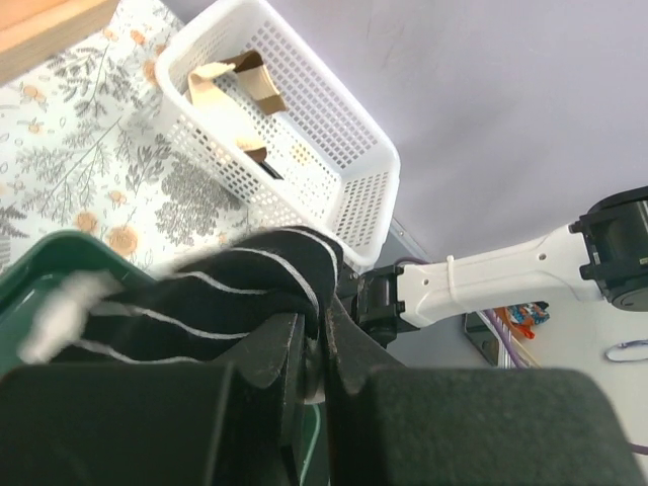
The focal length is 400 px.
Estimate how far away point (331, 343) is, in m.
0.09
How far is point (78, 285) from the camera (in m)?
0.36
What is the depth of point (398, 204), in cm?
75.7
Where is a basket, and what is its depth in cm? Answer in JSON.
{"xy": [336, 161], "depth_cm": 68.9}
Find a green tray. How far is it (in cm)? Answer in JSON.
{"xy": [64, 253], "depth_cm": 32.6}
